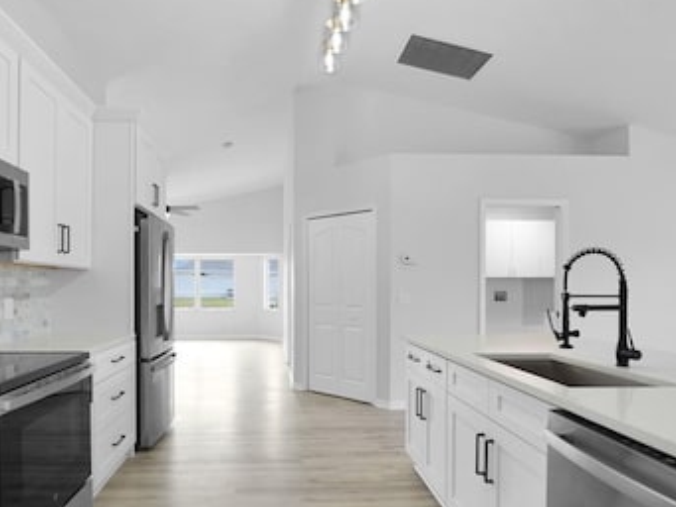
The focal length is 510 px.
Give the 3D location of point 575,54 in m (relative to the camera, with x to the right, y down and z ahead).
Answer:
(2.00, -1.68, 4.83)

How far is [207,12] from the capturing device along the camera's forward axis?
12.9 ft

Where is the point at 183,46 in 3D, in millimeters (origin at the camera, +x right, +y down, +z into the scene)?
(-1301, -1693, 4294)

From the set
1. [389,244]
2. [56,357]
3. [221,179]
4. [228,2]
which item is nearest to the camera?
[56,357]

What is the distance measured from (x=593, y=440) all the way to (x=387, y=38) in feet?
14.7

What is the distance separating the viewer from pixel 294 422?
4.48 metres

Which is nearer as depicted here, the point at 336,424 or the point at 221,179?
the point at 336,424

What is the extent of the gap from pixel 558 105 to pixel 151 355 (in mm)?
4931

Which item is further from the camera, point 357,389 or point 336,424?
point 357,389

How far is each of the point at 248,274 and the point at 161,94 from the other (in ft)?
23.6

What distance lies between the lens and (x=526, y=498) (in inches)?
66.5

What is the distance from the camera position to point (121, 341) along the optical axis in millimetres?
3024

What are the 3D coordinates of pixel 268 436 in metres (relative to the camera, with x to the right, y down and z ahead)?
(-0.57, 1.49, 3.99)

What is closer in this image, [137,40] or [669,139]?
[137,40]

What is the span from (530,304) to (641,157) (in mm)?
1934

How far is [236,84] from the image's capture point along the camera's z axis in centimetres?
556

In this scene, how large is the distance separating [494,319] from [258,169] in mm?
5401

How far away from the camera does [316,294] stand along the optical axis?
606cm

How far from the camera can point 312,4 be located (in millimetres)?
4348

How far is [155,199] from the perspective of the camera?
4.14m

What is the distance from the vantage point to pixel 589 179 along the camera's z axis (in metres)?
5.91

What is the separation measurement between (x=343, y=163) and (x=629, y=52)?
2.85 meters

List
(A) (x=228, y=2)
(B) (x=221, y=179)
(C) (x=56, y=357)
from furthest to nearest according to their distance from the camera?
(B) (x=221, y=179), (A) (x=228, y=2), (C) (x=56, y=357)
